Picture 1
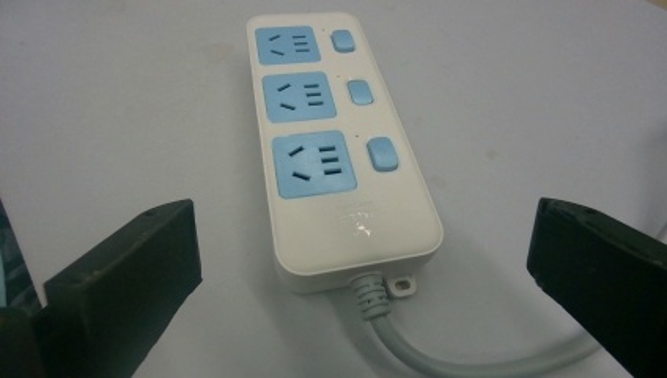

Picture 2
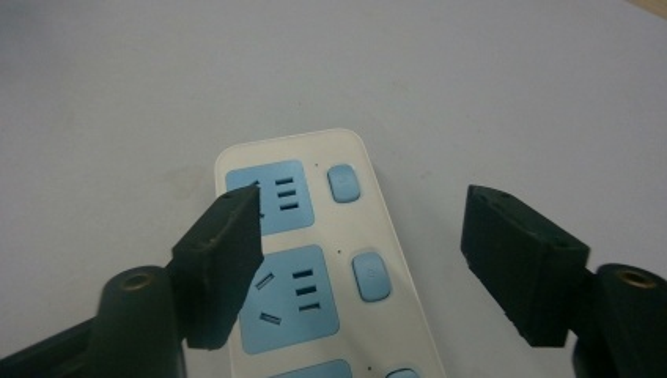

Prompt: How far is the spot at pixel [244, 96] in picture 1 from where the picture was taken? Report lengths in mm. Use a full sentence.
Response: From the lens, the spot at pixel [244, 96] in picture 1 is about 210mm away.

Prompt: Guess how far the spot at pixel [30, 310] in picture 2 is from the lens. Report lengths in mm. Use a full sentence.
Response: The spot at pixel [30, 310] in picture 2 lies at roughly 146mm from the camera.

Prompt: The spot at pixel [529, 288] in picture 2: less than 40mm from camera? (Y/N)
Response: N

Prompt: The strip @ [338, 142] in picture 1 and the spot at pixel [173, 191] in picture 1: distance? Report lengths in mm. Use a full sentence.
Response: Taking depth into account, the strip @ [338, 142] in picture 1 and the spot at pixel [173, 191] in picture 1 are 87mm apart.

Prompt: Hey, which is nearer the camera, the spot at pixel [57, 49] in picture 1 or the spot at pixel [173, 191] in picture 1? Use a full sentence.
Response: Comparing how far the spot at pixel [57, 49] in picture 1 and the spot at pixel [173, 191] in picture 1 are from the camera, the nearer is the spot at pixel [173, 191] in picture 1.

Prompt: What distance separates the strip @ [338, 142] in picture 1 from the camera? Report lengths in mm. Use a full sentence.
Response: The strip @ [338, 142] in picture 1 has a depth from the camera of 160mm.

